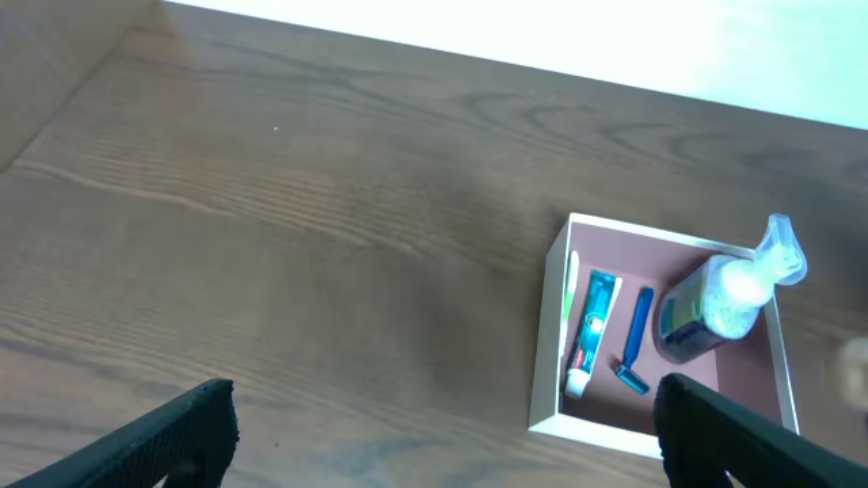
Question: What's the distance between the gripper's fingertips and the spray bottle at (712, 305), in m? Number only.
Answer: 0.360

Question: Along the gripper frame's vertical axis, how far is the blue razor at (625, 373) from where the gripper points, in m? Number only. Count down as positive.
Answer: 0.233

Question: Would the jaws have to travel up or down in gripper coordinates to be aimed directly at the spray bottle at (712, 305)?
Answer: down

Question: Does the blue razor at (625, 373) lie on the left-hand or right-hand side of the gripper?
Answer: right

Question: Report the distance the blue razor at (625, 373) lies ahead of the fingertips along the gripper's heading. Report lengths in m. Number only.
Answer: 0.263

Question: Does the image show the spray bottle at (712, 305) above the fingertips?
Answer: yes

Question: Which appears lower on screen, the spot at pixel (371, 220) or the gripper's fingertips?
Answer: the gripper's fingertips

